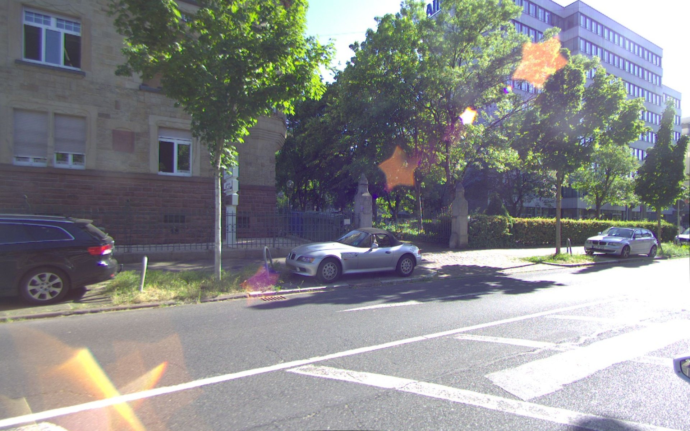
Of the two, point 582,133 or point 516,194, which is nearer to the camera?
point 582,133

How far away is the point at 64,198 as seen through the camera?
13.0m

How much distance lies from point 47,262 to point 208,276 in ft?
9.34

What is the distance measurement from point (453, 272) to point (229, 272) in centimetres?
642

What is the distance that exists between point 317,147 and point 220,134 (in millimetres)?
20879

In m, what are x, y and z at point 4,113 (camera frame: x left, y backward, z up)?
(11.82, -12.19, 3.46)

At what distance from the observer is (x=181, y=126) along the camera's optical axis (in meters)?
15.2

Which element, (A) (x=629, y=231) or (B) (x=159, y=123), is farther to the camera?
(A) (x=629, y=231)

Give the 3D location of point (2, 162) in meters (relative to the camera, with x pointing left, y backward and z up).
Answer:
(11.82, -12.13, 1.84)

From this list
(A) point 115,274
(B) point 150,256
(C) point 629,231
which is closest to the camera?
(A) point 115,274

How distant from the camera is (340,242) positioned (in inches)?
362

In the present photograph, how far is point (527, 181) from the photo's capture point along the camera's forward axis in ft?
125

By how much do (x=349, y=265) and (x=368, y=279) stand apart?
613 mm

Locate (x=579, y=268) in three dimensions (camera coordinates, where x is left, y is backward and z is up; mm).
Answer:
(-7939, -12140, -1679)

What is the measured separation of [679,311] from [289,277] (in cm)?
748

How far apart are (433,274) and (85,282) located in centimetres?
853

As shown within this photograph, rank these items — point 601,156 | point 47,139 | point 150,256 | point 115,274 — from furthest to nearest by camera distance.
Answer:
point 601,156 → point 47,139 → point 150,256 → point 115,274

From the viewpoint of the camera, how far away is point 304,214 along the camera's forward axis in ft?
54.4

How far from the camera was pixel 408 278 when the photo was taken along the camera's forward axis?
9502mm

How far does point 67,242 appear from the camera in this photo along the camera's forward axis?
21.1ft

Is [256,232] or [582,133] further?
[256,232]

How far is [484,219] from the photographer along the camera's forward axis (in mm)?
18758

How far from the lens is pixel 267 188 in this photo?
62.0ft
